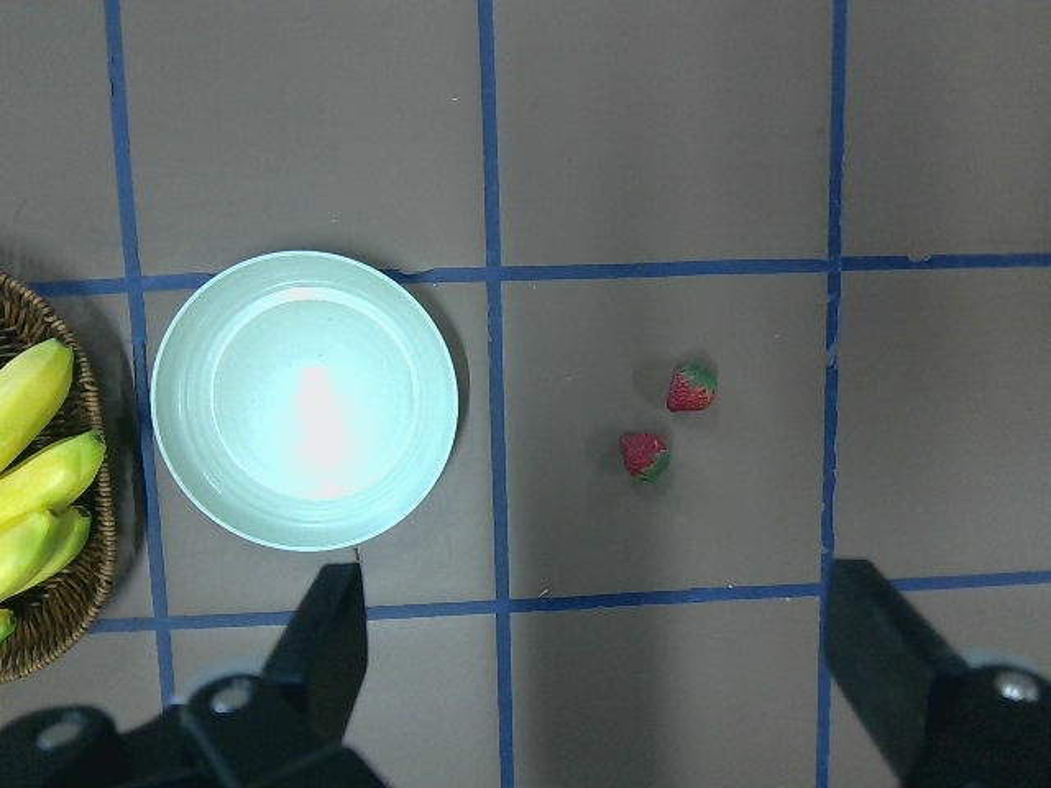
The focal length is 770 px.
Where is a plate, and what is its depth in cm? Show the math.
Position in the image: (304, 386)
Edge pixels: (151, 400), (457, 400)
Apparent size = 457 − 151 = 306 px
Real size ≈ 19.4 cm
Distance = focal length × real size ÷ apparent size = 770 × 19.4 ÷ 306 = 48.8 cm
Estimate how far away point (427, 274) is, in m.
0.52
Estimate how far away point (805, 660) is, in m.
0.57
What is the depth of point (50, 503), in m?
0.45
